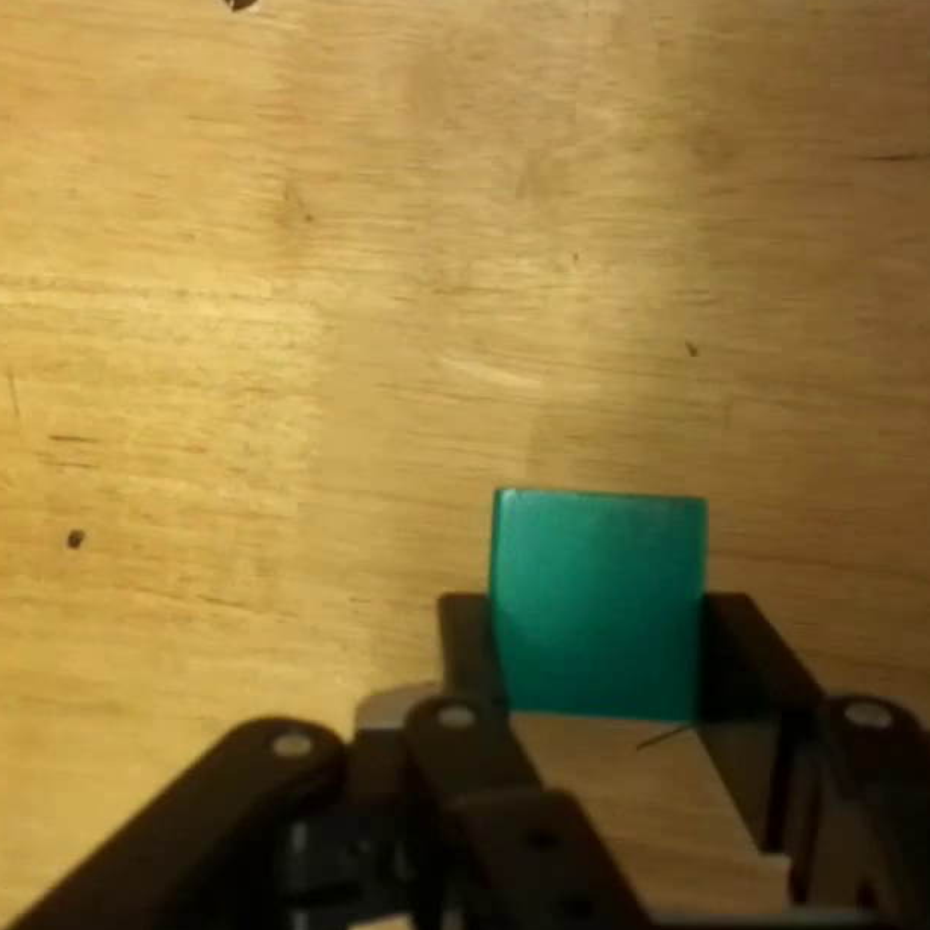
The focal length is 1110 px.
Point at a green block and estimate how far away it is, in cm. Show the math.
Pixel: (593, 554)
Edges: (590, 715), (601, 493)
Span in pixels = √((601 - 590)² + (715 - 493)²) = 222 px
Actual span ≈ 3.3 cm
Depth = focal length · actual span / span in pixels = 1110 · 3.3 / 222 = 16.5 cm
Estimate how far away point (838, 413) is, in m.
0.238
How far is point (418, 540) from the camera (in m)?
0.254
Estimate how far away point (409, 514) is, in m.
0.254
